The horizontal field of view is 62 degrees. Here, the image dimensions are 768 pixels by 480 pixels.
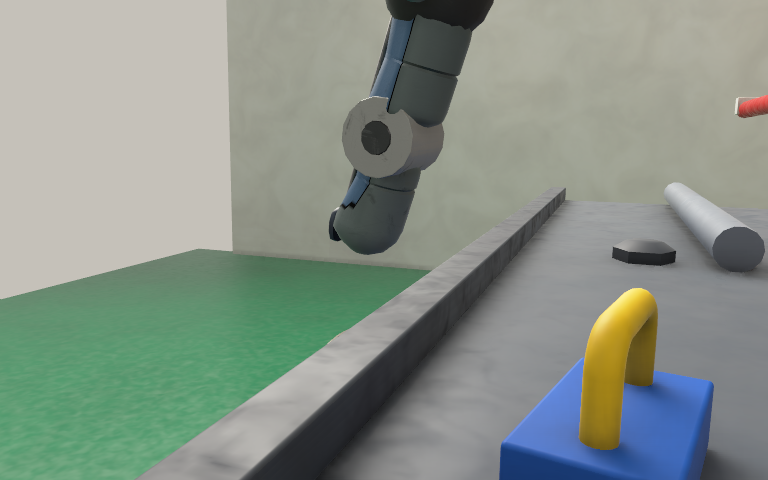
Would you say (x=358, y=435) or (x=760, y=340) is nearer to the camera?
(x=358, y=435)

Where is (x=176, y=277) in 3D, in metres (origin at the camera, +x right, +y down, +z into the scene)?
(-1.478, 0.267, 4.548)

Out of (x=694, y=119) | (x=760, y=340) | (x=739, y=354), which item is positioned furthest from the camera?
(x=694, y=119)

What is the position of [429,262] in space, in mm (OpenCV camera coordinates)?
(349, 173, 4896)

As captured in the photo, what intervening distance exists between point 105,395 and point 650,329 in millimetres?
2593

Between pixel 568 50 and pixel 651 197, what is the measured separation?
114.2 centimetres

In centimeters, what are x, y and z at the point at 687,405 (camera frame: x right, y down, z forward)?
(10.7, 5.9, 22.6)

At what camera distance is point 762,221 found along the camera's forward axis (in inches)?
38.89

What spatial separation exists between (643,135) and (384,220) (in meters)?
4.430

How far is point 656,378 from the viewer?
0.825ft

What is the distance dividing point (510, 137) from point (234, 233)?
8.049ft

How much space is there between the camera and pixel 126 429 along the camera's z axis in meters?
2.193

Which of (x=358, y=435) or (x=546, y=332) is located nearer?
(x=358, y=435)

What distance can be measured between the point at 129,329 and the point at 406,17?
342.1cm

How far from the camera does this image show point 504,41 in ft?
14.675

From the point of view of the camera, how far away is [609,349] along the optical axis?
19.1cm

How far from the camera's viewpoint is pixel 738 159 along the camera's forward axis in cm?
408.8

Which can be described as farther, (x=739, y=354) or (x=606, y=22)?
(x=606, y=22)

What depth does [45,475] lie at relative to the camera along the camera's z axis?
1892mm

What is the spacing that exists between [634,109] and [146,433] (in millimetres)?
3578

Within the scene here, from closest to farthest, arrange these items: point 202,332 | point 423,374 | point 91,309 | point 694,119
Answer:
point 423,374
point 202,332
point 91,309
point 694,119

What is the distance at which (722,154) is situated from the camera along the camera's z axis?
4.115m

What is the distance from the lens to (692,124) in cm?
414.8
